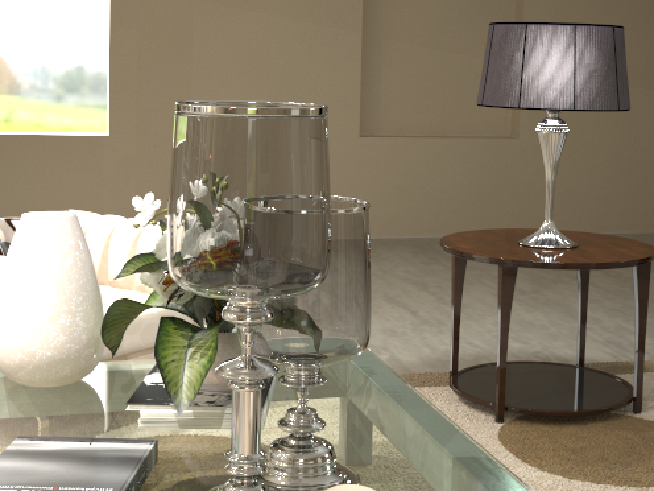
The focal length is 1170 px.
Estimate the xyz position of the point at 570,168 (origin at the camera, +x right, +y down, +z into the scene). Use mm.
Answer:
(1532, -484, 7262)

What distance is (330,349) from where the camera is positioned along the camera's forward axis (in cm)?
199

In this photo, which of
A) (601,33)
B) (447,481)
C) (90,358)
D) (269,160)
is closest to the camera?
(269,160)

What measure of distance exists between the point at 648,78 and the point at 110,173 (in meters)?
3.40

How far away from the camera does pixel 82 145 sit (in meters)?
6.51

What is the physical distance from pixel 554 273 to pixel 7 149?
3002mm

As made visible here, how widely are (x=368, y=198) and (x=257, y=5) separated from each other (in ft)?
4.29

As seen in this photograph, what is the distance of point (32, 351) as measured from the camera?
262 cm

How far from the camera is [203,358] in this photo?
234 cm

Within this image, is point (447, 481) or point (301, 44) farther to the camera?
point (301, 44)

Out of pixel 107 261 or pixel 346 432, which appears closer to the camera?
pixel 107 261

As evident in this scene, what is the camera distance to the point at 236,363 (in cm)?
184

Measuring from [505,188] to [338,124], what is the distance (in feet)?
3.77

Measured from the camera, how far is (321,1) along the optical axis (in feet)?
22.0

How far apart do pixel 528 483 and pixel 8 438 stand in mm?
4860

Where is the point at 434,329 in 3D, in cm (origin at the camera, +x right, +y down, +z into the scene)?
(43, 33, 470)

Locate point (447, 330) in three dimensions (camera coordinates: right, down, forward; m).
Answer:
(0.48, 0.34, 4.67)

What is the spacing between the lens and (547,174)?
3581 millimetres

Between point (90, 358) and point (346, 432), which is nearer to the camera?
point (90, 358)

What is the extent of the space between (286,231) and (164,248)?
808 mm

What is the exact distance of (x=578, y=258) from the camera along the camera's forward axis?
3382 millimetres

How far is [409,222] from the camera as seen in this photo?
7051mm

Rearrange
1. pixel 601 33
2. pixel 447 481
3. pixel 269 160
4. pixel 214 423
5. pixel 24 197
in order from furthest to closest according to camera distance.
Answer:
pixel 24 197
pixel 447 481
pixel 601 33
pixel 214 423
pixel 269 160
